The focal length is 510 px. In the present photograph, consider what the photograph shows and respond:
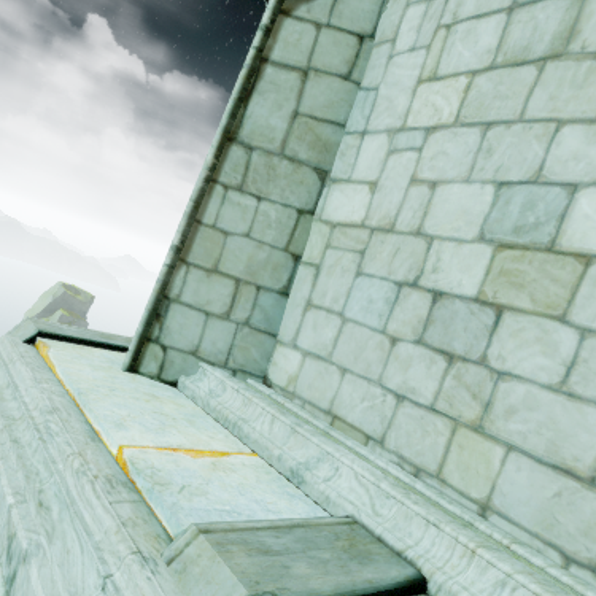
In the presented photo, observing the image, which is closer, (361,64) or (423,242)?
(423,242)

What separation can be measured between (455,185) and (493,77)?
2.24ft

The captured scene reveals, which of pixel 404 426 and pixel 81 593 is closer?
pixel 81 593

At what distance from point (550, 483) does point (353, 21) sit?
3.76 metres

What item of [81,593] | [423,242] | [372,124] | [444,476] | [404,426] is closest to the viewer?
[81,593]

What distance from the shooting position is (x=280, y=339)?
4384 mm

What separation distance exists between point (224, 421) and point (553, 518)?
2.30 metres

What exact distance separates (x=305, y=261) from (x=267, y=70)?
62.7 inches

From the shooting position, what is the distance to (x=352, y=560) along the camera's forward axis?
221 cm

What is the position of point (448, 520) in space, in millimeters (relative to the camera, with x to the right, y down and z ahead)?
(761, 1130, 2469)

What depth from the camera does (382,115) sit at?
4.13 meters

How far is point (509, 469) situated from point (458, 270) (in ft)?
4.00

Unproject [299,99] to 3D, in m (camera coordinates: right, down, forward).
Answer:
(0.00, -1.60, 4.49)

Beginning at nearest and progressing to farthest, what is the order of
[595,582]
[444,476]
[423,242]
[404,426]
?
[595,582]
[444,476]
[404,426]
[423,242]

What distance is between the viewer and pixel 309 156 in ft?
14.6

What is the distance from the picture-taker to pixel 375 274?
374 cm

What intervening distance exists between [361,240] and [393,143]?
727mm

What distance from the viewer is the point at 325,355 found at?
3915mm

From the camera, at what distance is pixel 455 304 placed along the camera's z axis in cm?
318

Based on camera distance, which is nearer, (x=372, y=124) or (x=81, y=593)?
(x=81, y=593)

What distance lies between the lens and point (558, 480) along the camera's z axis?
2.47 meters

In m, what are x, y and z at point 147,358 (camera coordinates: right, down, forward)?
(-1.38, 0.56, 4.54)

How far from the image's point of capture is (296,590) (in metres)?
1.83
